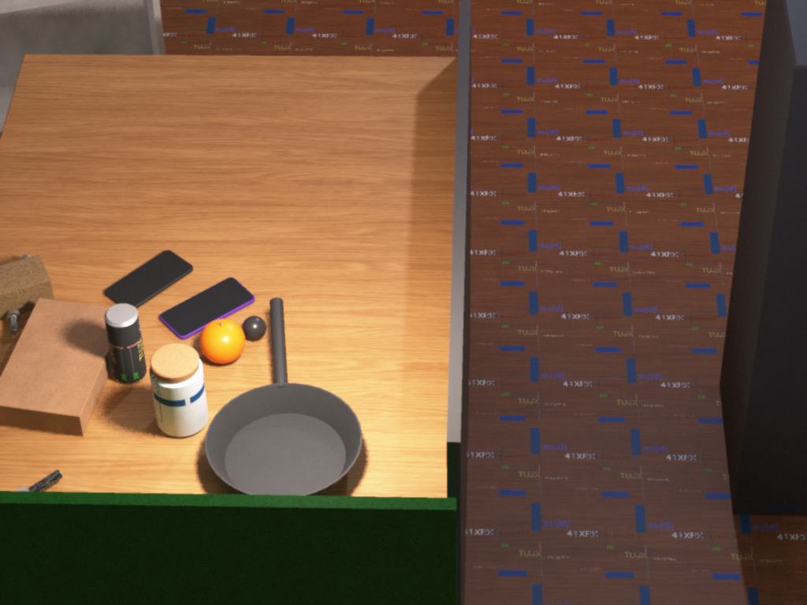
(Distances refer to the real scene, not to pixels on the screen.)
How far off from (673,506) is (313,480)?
108.9 centimetres

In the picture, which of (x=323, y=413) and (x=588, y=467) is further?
(x=588, y=467)

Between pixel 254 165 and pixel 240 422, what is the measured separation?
0.643m

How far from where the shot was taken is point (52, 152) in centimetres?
370.4

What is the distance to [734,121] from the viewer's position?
4.827 metres

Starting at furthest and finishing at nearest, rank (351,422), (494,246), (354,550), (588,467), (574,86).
(574,86) → (494,246) → (588,467) → (351,422) → (354,550)

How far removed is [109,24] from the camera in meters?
4.404

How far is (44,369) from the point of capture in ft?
10.624

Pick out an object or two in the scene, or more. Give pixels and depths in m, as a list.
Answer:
- jar [178, 390]: 3.111 m
- phone [149, 280]: 3.440 m

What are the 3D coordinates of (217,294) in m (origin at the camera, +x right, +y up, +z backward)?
(-0.310, 0.014, -3.411)

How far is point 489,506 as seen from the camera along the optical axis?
3978 millimetres

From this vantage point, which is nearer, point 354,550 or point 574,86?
point 354,550

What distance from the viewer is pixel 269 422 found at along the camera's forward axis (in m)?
3.202

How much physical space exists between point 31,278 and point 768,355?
129.7 centimetres

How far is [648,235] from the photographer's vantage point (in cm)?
454.1

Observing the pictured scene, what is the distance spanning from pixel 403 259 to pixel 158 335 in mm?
437

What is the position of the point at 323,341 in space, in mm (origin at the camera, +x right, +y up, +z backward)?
(-130, -63, -3336)

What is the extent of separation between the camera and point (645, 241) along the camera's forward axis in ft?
14.854
